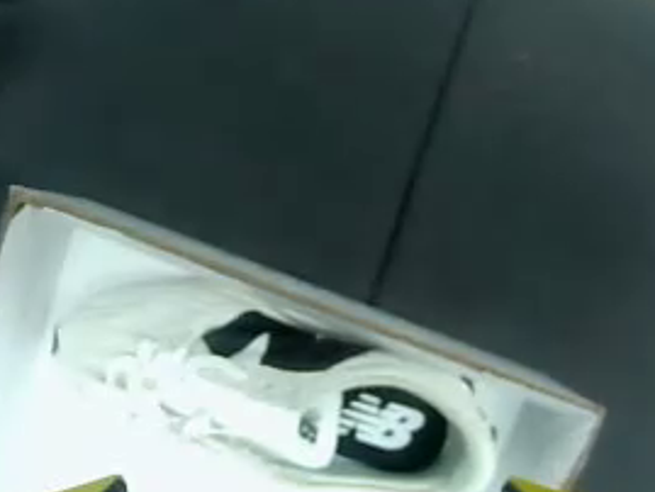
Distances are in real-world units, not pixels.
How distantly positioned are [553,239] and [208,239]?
25.7cm

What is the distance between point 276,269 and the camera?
362 millimetres

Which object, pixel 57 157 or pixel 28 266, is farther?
pixel 57 157

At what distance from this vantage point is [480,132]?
366 millimetres

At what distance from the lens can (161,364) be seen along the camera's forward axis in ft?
0.914

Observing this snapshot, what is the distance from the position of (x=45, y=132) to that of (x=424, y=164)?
11.72 inches

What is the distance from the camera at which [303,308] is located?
266mm

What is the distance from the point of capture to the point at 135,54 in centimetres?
36.5

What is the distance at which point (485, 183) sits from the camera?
1.199 feet

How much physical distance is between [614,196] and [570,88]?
0.092 m

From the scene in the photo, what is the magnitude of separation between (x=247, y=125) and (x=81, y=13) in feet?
0.600

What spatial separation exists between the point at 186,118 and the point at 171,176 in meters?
0.045

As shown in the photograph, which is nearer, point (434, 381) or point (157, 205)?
point (434, 381)

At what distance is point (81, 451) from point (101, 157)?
234mm

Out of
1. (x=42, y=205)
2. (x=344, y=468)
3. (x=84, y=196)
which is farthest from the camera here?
(x=84, y=196)

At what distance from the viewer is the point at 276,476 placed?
0.271 metres

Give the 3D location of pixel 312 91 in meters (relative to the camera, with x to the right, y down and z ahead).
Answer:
(-0.010, -0.114, 0.365)

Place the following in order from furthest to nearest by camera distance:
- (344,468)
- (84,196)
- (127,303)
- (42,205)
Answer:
(84,196) > (127,303) > (344,468) > (42,205)

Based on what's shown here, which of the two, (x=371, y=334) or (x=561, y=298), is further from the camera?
(x=561, y=298)

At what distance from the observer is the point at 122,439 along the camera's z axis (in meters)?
0.354

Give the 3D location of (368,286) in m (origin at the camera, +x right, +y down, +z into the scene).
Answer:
(0.029, 0.028, 0.363)

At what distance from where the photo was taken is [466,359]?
0.888ft

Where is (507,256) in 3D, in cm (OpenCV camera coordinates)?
(13.3, 0.7, 36.4)
